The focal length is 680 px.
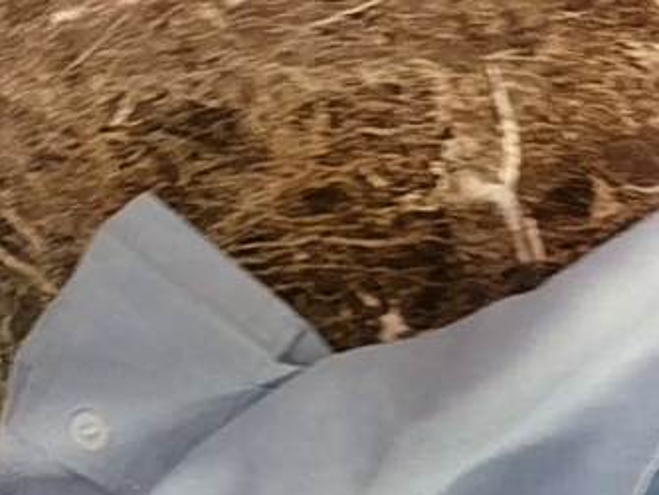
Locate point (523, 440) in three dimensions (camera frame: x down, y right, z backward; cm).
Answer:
(5.0, 5.1, -16.9)

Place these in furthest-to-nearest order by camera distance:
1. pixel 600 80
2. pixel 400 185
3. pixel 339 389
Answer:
1. pixel 600 80
2. pixel 400 185
3. pixel 339 389

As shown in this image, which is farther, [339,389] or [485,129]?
[485,129]

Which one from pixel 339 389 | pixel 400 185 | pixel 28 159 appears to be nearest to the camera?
pixel 339 389

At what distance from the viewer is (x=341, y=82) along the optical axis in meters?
0.21

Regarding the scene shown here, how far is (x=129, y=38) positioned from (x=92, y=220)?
60mm

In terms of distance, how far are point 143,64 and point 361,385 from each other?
0.12 meters

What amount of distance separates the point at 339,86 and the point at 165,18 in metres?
0.06

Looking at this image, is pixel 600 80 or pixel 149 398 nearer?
pixel 149 398

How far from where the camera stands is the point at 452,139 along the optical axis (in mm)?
219

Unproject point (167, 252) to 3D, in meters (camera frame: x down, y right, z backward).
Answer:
(0.001, -0.046, -0.190)

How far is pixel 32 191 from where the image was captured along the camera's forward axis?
7.53 inches

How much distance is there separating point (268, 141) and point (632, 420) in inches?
5.33

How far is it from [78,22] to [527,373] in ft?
0.56

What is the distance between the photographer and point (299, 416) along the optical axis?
0.537 feet

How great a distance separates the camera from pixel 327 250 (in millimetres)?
206

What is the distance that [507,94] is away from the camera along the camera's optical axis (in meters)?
0.23

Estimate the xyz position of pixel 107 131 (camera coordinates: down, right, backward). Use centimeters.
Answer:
(-3.6, -6.7, -19.8)

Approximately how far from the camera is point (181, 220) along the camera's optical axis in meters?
0.19

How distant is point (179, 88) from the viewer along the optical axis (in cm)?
20.5

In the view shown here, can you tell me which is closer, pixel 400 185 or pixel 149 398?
pixel 149 398

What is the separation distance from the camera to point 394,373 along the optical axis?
17.1 centimetres

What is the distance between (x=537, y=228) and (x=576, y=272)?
38 millimetres
